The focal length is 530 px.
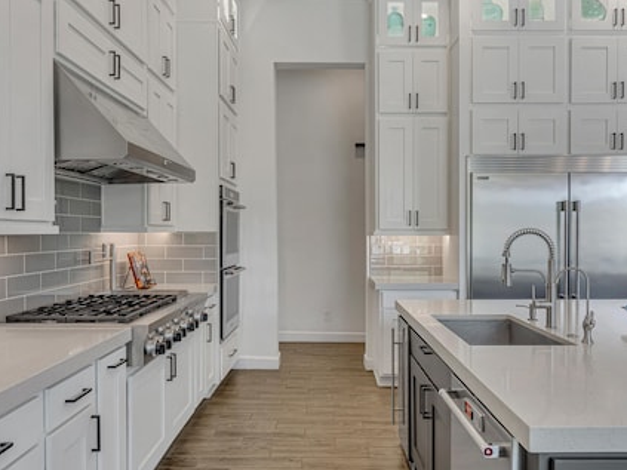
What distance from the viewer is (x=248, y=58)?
16.2ft

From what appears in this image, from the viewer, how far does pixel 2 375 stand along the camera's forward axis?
145 centimetres

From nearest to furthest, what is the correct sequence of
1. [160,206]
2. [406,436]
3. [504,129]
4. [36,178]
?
[36,178] < [406,436] < [160,206] < [504,129]

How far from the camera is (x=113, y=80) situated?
8.60 ft

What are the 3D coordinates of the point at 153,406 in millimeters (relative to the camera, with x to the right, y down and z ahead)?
(-755, 814, 2527)

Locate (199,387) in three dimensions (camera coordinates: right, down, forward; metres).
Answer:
(-0.74, 0.99, 3.45)

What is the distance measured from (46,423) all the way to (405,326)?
5.86 ft

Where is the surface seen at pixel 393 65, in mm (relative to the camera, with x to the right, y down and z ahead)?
(683, -1433, 4537)

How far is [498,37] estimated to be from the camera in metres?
4.19

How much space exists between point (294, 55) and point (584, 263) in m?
3.06

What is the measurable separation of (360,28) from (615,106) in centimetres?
226

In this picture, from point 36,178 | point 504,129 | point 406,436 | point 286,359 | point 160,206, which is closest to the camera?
point 36,178

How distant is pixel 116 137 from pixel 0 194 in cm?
52

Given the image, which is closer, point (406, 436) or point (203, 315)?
point (406, 436)

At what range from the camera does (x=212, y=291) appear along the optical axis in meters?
3.77

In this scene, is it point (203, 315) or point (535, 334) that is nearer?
point (535, 334)

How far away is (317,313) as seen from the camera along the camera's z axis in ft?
20.7

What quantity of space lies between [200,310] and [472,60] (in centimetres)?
283

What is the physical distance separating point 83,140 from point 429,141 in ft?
10.1

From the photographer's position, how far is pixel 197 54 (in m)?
3.88

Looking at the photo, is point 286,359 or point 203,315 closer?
point 203,315

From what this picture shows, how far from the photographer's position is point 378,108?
453 centimetres

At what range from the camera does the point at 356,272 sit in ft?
20.7
